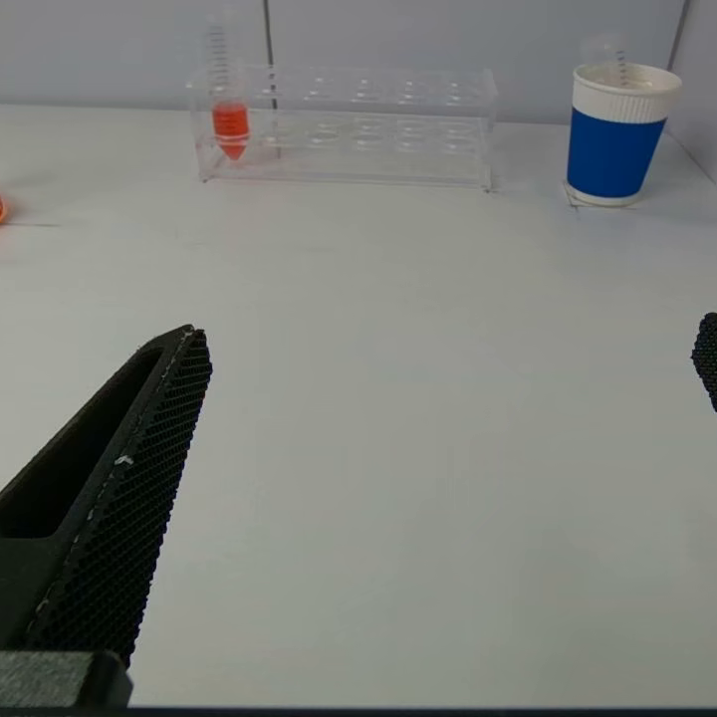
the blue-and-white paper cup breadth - 63 millimeters
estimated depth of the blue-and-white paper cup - 444 millimeters
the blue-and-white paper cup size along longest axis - 110 millimeters
